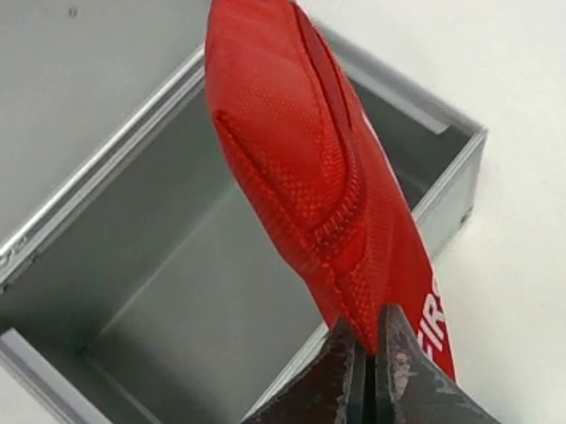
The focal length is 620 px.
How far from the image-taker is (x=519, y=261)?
0.41 m

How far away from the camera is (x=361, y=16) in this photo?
1.680ft

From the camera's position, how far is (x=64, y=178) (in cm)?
37.9

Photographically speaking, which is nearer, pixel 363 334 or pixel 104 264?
pixel 363 334

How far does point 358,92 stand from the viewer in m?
0.38

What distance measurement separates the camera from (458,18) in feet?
1.62

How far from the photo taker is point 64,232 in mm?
363

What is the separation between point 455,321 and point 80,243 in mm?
238

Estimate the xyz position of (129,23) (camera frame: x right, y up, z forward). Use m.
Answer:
(-0.092, 0.115, 0.402)

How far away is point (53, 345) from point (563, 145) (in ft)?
1.23

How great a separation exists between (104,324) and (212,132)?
15.5 centimetres

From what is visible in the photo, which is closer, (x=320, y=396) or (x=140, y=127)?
(x=320, y=396)

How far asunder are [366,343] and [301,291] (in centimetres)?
32.1

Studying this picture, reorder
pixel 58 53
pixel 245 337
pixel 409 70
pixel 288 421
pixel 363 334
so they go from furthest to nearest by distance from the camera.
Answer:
1. pixel 409 70
2. pixel 245 337
3. pixel 58 53
4. pixel 363 334
5. pixel 288 421

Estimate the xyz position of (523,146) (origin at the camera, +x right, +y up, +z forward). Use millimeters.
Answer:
(177, 49, 440)

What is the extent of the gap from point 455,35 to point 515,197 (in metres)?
0.15

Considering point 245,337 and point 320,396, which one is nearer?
point 320,396

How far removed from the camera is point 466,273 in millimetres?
413

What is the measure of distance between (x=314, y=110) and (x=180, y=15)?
0.970ft

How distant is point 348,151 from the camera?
0.446 ft

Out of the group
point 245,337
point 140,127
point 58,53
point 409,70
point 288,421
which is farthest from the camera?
point 409,70

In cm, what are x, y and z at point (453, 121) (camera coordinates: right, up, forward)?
(9.4, 5.0, 33.5)

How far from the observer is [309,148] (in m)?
0.13
